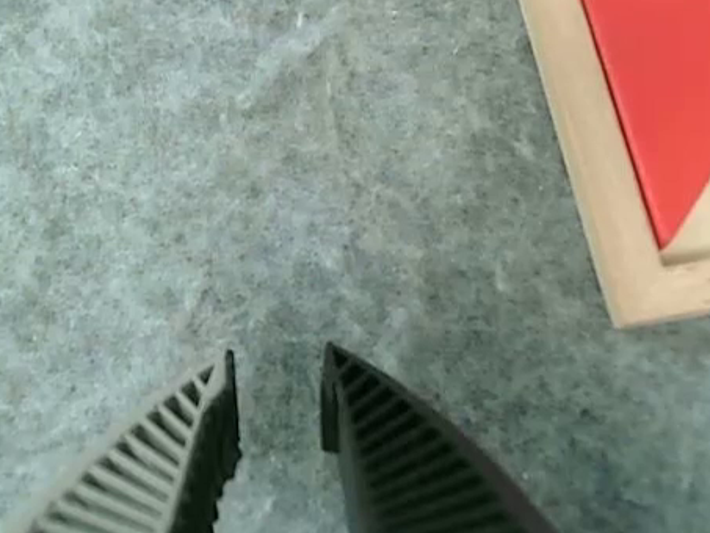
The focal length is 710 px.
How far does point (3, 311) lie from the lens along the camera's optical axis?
144mm

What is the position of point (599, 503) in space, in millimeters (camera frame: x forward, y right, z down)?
(143, 47, 45)

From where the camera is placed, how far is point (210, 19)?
0.504 ft

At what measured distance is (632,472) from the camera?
0.144 meters

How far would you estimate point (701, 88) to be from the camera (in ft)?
0.497

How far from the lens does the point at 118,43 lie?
0.501 ft

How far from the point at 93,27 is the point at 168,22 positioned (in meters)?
0.017

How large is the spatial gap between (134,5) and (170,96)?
0.075 feet

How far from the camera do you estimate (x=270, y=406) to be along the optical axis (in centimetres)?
14.4

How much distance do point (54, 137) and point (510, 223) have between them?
0.099m

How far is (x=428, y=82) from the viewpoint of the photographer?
0.502 feet

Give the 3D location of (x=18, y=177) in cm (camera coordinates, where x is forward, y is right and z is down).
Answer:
(14.8, -7.2, -1.9)

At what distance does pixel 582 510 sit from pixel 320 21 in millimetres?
113

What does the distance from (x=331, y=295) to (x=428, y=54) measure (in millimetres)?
56

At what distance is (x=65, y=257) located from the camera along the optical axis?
0.146 metres

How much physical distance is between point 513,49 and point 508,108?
0.013 meters

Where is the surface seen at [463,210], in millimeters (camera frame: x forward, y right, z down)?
(150, 22, -12)

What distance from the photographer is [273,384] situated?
14.4 centimetres
